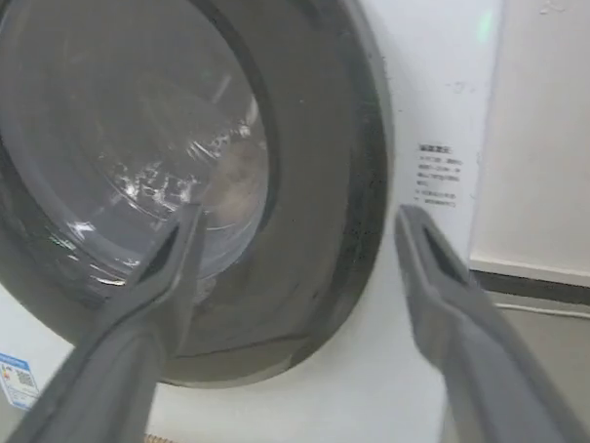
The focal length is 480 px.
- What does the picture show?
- A gripper's two grey fingers are in front of a white front-loading washing machine with a round, dark-rimmed glass door.
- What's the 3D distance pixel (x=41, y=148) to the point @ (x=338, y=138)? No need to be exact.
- I'd say 359 millimetres.
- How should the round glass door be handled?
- Pull it gently by its rim or handle, without knocking or pressing hard on the glass.
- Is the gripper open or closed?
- It's open.
